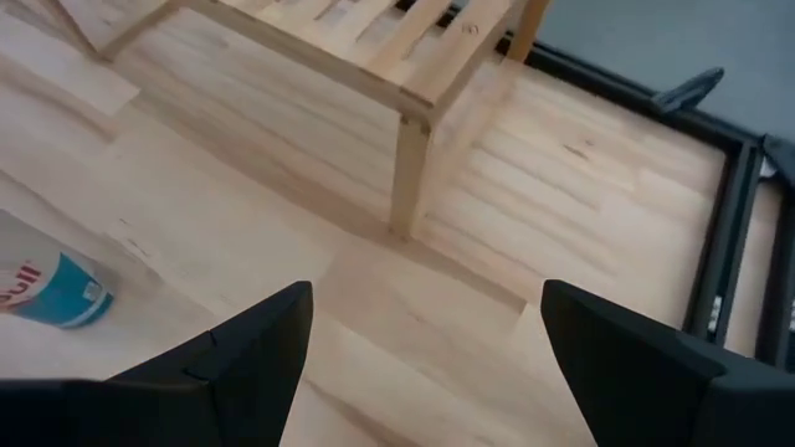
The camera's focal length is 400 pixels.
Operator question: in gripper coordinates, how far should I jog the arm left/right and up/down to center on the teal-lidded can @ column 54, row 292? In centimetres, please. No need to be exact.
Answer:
You'd move 22 cm left and 7 cm down.
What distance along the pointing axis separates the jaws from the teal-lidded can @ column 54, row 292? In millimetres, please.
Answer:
Approx. 121 mm.
